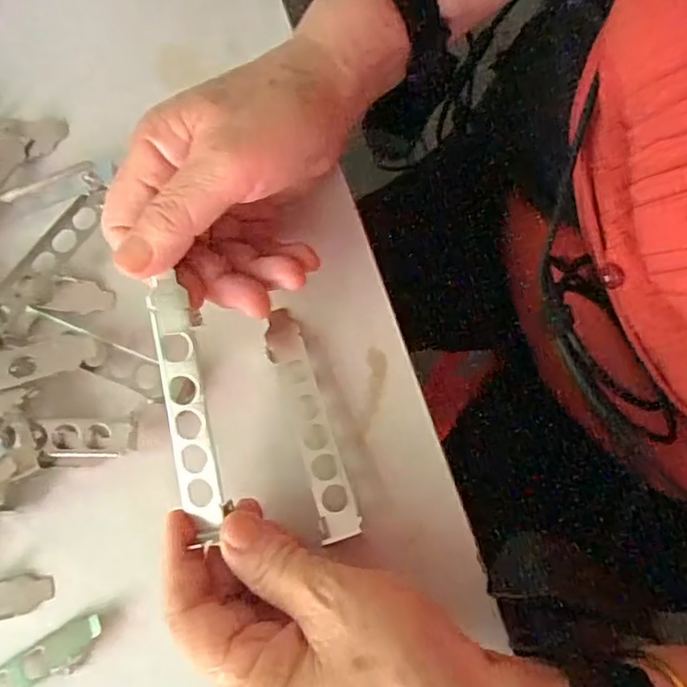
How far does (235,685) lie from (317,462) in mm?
103

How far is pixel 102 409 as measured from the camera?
0.312m

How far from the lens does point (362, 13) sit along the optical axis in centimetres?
27.0

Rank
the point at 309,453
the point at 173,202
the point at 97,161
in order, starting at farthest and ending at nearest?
the point at 97,161
the point at 309,453
the point at 173,202

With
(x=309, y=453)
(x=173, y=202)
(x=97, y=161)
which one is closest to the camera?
(x=173, y=202)

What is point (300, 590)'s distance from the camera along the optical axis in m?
0.239

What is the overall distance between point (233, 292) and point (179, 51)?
0.167 metres

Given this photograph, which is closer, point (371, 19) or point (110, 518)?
point (371, 19)

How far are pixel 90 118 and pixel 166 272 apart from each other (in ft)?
0.451

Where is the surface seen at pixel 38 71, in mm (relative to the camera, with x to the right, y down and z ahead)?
(-172, -153, 342)

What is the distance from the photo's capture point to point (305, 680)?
0.728 feet

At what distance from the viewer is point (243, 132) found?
248 mm

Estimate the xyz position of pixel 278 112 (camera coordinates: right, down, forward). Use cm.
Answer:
(-2.7, -9.7, 25.2)

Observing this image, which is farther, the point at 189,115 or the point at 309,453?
the point at 309,453

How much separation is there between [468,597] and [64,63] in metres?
0.357

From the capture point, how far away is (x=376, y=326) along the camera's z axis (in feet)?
1.039

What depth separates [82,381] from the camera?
310mm

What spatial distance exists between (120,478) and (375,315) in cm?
15.5

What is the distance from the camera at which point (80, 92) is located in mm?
344

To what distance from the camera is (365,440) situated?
30.7 cm

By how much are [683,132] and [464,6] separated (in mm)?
137

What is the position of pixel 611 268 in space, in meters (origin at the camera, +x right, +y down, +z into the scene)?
(0.131, -0.036, 0.292)

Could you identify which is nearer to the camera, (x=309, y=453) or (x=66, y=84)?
(x=309, y=453)
